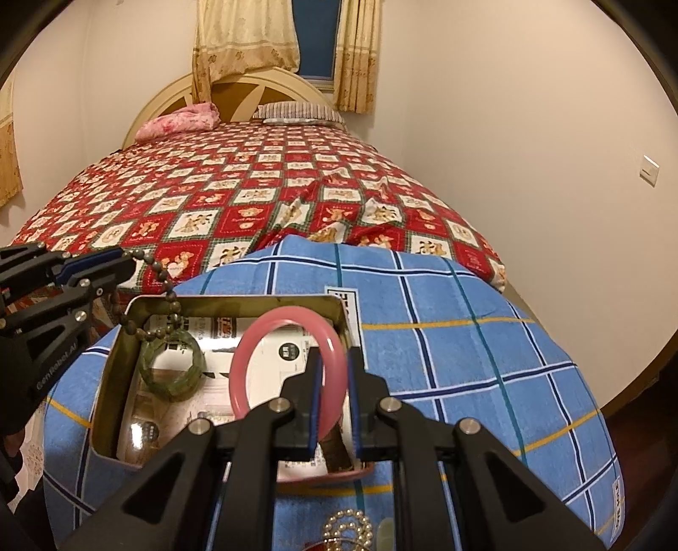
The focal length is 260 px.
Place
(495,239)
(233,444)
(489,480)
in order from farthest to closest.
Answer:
(495,239) → (233,444) → (489,480)

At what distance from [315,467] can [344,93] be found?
223.8 cm

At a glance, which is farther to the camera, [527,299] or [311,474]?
[527,299]

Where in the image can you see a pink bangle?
[288, 365]

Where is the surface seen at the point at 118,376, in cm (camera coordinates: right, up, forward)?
(-17.4, -7.2, 15.1)

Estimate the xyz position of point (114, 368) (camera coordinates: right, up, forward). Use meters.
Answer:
(-0.173, -0.064, 0.146)

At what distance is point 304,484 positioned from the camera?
0.13m

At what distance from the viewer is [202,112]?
4.300 ft

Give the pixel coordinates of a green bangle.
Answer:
[172,367]

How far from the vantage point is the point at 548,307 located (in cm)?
88.4

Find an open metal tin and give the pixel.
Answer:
(106, 382)

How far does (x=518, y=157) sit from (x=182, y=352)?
4.913 feet

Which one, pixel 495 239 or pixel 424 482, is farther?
pixel 495 239

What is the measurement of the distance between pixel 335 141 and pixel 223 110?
1.21 metres

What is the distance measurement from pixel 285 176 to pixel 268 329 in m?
0.56

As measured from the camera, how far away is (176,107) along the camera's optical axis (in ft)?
4.59

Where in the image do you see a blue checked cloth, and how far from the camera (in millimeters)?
[466,339], 248 millimeters

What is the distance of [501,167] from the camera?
1.07m

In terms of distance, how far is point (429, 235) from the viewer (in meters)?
0.43

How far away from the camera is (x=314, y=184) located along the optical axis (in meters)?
0.50

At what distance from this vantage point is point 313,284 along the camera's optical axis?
0.28 meters
